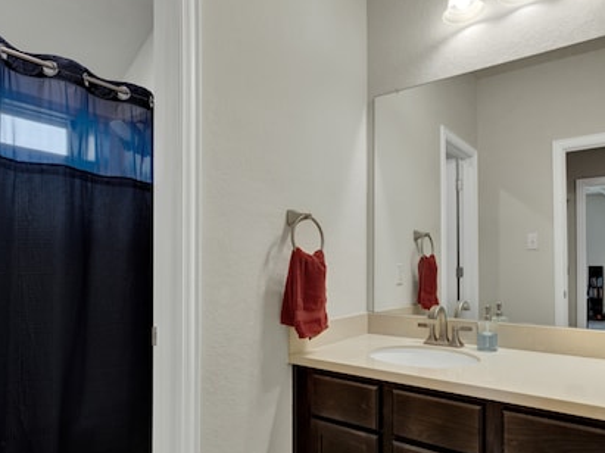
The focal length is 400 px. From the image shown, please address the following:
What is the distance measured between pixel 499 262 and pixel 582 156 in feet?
1.69

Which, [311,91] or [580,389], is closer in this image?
[580,389]

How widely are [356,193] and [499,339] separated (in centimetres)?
93

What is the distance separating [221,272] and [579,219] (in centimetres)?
135

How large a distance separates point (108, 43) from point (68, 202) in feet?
3.15

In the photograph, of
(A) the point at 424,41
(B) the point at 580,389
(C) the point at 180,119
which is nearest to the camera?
(B) the point at 580,389

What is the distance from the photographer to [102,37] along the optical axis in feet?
8.06

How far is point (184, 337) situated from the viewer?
4.01 ft

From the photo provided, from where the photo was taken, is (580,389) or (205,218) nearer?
(580,389)

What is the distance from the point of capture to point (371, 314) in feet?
6.25

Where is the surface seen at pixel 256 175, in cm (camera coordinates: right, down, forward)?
(-15, -17, 148)

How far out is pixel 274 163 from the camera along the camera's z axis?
5.06ft

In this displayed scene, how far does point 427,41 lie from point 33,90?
1808 millimetres

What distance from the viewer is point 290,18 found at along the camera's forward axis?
167cm

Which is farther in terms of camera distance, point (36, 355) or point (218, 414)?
point (36, 355)

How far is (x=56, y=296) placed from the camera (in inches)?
80.2

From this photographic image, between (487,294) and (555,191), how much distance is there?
500 millimetres

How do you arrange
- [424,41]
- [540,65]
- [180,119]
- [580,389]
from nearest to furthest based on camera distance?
[580,389] < [180,119] < [540,65] < [424,41]

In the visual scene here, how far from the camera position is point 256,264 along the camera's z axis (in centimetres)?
145

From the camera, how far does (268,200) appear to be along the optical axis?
151 cm

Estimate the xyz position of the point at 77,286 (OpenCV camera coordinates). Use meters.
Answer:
(-1.09, 0.31, 2.14)

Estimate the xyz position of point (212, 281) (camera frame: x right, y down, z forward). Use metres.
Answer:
(-0.27, 0.18, 1.31)

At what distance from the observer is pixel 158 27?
1.36 metres
